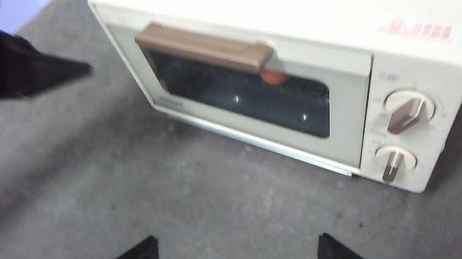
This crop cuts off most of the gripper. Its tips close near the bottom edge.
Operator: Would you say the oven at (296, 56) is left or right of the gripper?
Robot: right
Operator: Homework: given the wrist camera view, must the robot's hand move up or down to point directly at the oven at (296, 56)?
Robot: up
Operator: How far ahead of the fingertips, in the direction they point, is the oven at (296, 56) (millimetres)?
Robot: approx. 205 millimetres
